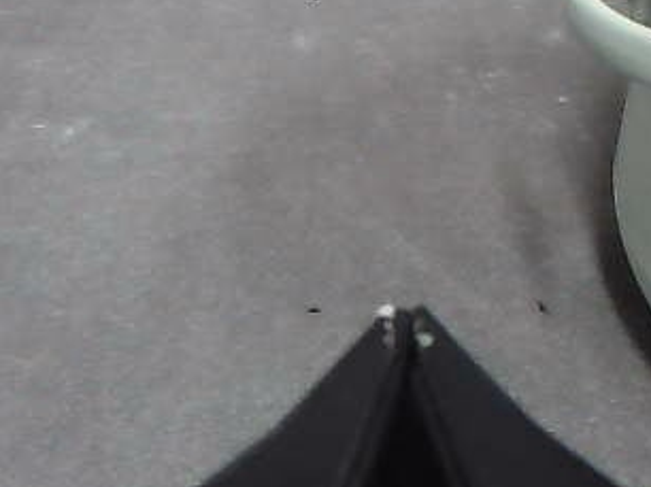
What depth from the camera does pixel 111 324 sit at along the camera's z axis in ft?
1.065

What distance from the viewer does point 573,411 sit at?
0.283 metres

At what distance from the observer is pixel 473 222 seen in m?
0.357

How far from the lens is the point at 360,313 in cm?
32.3

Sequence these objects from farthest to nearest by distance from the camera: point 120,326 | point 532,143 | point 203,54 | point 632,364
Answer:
1. point 203,54
2. point 532,143
3. point 120,326
4. point 632,364

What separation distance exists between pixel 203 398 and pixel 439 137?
162mm

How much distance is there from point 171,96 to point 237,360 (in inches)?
6.76

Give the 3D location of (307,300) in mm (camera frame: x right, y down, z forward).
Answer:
(-6, 19, 329)

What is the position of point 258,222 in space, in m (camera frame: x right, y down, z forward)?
(-0.025, -0.008, 0.364)

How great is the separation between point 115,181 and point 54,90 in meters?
0.087

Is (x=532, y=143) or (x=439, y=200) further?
(x=532, y=143)

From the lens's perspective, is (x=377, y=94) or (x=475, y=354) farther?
(x=377, y=94)

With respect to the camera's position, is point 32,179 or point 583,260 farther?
point 32,179

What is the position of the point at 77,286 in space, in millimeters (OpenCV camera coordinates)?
(-84, 14, 341)

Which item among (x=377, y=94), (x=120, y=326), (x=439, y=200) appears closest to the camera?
(x=120, y=326)

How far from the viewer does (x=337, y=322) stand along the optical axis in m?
0.320

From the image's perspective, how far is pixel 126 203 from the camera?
37.7 centimetres

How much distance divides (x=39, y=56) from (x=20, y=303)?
0.607ft

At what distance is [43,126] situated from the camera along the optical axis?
425 mm

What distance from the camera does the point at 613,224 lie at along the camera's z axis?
0.349m

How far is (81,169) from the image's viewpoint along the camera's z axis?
0.398 metres

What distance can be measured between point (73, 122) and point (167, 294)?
12.9 centimetres

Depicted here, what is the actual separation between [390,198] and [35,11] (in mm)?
256
